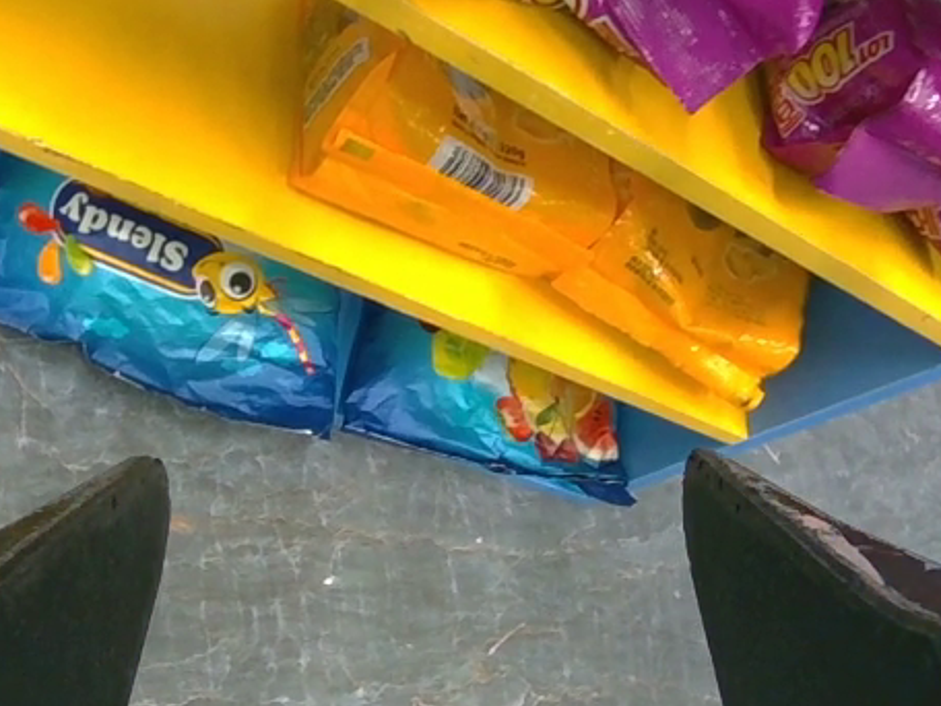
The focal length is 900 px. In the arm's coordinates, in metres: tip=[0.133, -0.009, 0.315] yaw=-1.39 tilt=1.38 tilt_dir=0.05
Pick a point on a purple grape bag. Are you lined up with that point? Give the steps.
Purple grape bag: at (919, 112)
Where the gripper would land if it went straight down: (39, 679)
Error right in the image ~ 0.175 m
Error up in the image ~ 0.147 m
Image right, in the arm's axes = (cos(yaw), sin(yaw)) = (cos(-1.39), sin(-1.39)) = (0.180, -0.984)
Image up, in the arm's axes = (-sin(yaw), cos(yaw)) = (0.984, 0.180)
Move = error right * image right + error up * image up = 0.175 * (0.180, -0.984) + 0.147 * (0.984, 0.180) = (0.176, -0.146) m
Goal = tip + move = (0.133, -0.009) + (0.176, -0.146) = (0.309, -0.155) m
Length of the move = sqrt(0.176**2 + (-0.146)**2) = 0.229 m
Lined up (within 0.02 m)? 0.229 >= 0.02, so no
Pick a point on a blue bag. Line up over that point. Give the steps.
Blue bag: at (184, 312)
Where the gripper would land if it went straight down: (39, 679)
Error right in the image ~ 0.030 m
Error up in the image ~ 0.170 m
Image right, in the arm's axes = (cos(yaw), sin(yaw)) = (cos(-1.39), sin(-1.39)) = (0.180, -0.984)
Image up, in the arm's axes = (-sin(yaw), cos(yaw)) = (0.984, 0.180)
Move = error right * image right + error up * image up = 0.030 * (0.180, -0.984) + 0.170 * (0.984, 0.180) = (0.173, 0.001) m
Goal = tip + move = (0.133, -0.009) + (0.173, 0.001) = (0.306, -0.008) m
Length of the move = sqrt(0.173**2 + 0.001**2) = 0.173 m
Lined up before moving (within 0.02 m)? 0.173 >= 0.02, so no
